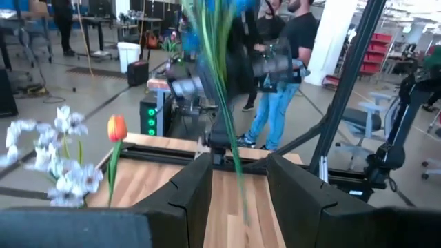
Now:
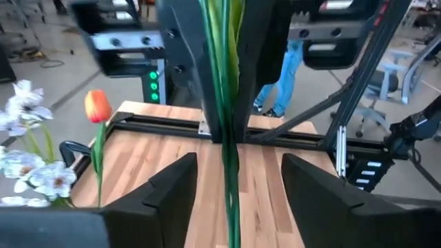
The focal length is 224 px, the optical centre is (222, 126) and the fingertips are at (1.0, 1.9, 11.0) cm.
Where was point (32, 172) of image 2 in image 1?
[70, 172]
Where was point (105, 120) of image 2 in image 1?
[123, 140]
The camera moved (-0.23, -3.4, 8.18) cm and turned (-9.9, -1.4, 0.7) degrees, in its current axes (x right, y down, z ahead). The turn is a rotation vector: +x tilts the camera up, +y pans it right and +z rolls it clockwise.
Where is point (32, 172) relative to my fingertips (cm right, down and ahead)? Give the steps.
Match in image 1: (70, 172)
Lens distortion: small
Corrected for the turn = (70, 172) rotated by (9.9, 1.4, -0.7) degrees = (81, 134)
Parallax in x = 81 - 32 = 49 px
Pixels from centre = 81 - 222 = -141 px
Depth = (focal length · move right - pixels from centre · move ahead) / parallax = (224 · (-0.23) - (-141) · 8.18) / 49 = (-51.52 - (-1153.38)) / 49 = 1101.86 / 49 = 22.5 cm
Right of the camera ≈ -19.3 cm
Down from the camera ≈ 4.7 cm
Offset = (right, down, depth) - fingertips = (-19.3, 4.7, 22.5) - (1.0, 1.9, 11.0) = (-20.3, 2.8, 11.5) cm
Between the fingers? no
